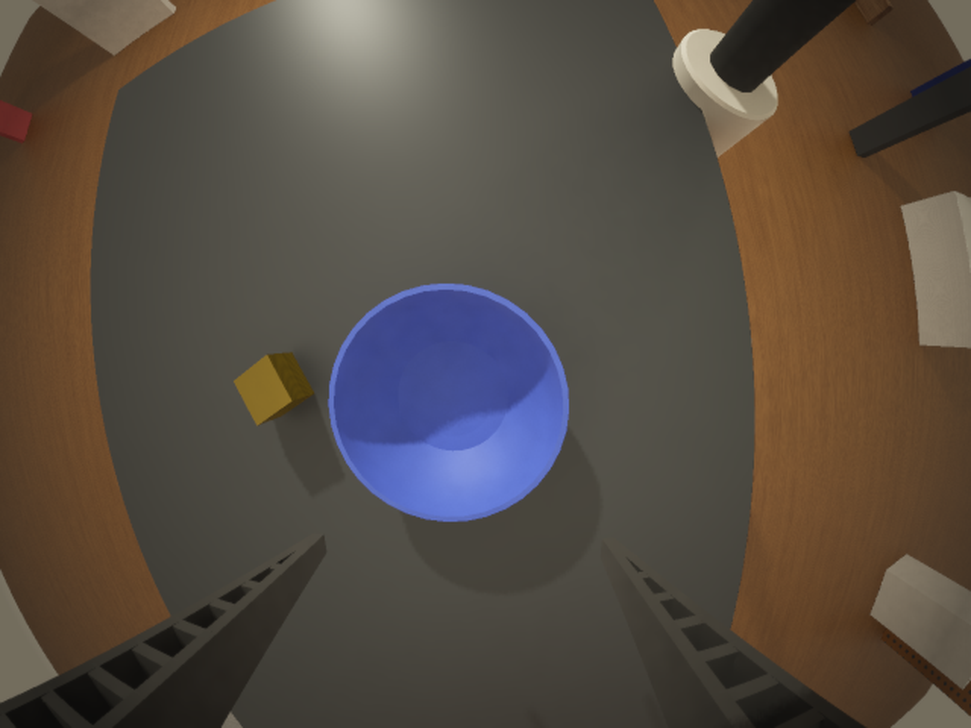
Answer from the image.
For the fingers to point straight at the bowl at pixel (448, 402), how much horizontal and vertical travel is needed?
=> 15 mm left, then 29 mm up
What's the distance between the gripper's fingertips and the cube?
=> 153 mm
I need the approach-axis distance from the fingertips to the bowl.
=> 120 mm
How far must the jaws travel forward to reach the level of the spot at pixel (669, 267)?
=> 122 mm
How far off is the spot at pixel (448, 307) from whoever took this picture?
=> 206 mm
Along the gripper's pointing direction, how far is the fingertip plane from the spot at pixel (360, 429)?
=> 98 mm
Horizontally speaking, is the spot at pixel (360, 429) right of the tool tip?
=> No
